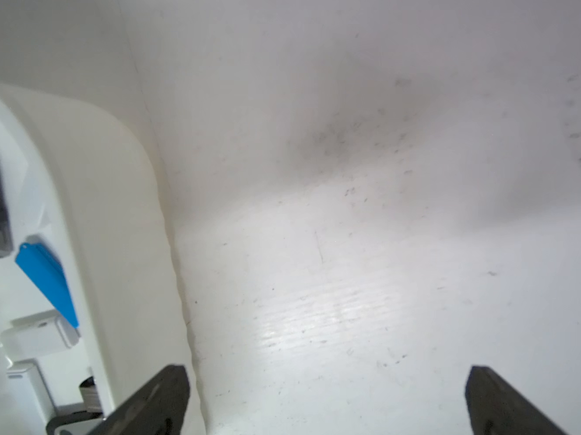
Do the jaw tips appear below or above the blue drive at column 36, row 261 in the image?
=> Below.
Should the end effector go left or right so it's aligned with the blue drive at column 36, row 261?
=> Left.
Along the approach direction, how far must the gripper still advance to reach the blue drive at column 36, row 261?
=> 75 millimeters.
